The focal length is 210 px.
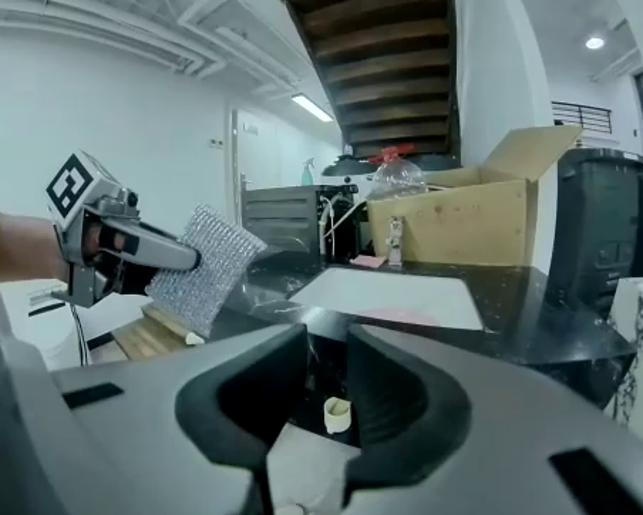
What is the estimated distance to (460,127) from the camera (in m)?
1.92

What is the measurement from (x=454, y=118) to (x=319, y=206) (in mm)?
2058

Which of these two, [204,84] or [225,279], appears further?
[204,84]

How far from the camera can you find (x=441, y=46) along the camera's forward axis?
1.13 metres

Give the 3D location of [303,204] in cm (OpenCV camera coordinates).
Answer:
(-8.8, -25.7, 101.2)

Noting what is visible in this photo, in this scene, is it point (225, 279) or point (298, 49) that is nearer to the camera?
point (225, 279)

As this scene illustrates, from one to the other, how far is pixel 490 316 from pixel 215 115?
3004 millimetres

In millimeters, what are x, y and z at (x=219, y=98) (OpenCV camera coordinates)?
(-1302, -1914, 2084)

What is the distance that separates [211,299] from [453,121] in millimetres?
2674

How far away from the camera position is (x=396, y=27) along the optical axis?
108.7 centimetres

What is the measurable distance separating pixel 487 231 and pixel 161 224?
8.213 ft

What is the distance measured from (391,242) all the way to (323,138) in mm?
4342

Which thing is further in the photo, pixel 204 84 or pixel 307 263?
pixel 204 84

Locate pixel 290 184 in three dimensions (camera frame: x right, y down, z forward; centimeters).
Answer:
(-53.6, -124.8, 351.7)

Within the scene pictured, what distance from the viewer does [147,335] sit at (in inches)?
58.24

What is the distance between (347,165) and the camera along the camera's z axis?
1645 mm

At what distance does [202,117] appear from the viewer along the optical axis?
1976 mm

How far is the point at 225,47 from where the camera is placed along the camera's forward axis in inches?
52.86

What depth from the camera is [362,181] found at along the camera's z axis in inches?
63.45

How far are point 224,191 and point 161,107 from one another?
1187 millimetres

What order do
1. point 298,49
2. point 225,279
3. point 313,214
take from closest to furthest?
1. point 225,279
2. point 313,214
3. point 298,49

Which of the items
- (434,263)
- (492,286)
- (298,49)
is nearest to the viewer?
(492,286)

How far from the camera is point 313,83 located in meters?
2.40
